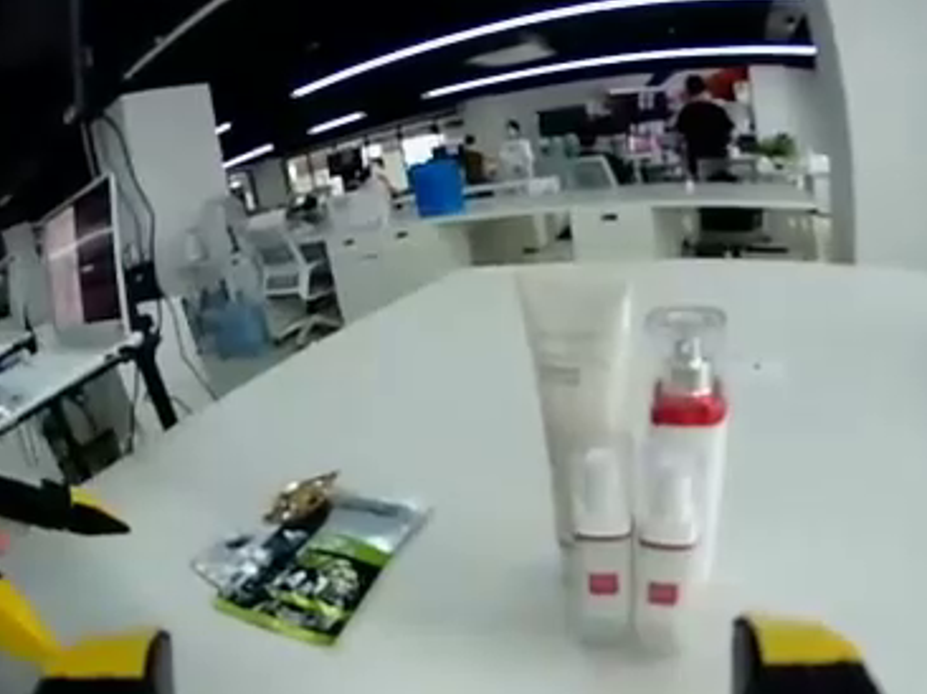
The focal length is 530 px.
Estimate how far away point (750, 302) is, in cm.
72.2
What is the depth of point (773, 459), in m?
0.37
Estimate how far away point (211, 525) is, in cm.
43.8
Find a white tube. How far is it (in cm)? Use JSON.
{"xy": [576, 320], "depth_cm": 23.8}
